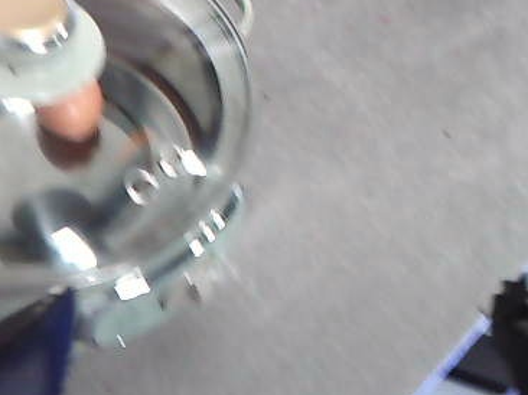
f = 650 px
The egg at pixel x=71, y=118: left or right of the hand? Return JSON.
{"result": "left"}

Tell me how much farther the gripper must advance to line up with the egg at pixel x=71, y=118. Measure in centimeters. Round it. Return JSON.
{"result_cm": 24}

